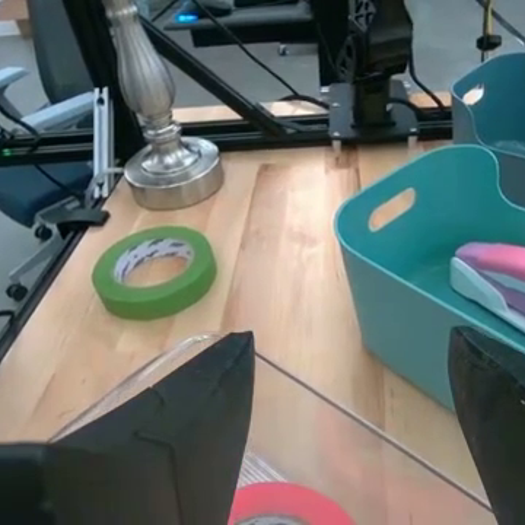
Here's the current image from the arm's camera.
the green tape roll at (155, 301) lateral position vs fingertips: 15.5 centimetres left
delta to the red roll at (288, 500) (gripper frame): 2.4 centimetres left, then 17.4 centimetres down, then 11.8 centimetres forward
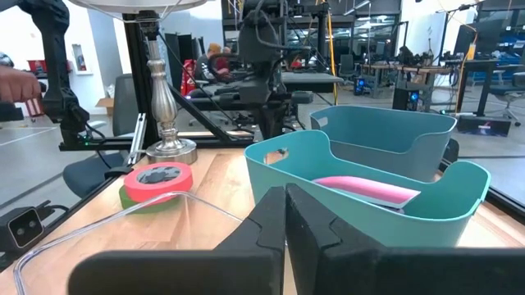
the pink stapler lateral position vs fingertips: 15.4 centimetres right
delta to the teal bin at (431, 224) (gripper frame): 12.8 centimetres right, then 7.6 centimetres down, then 8.2 centimetres forward
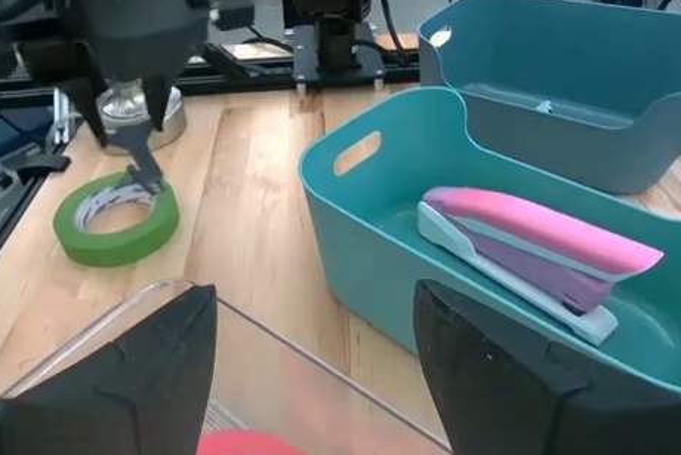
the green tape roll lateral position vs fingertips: 15.5 centimetres left
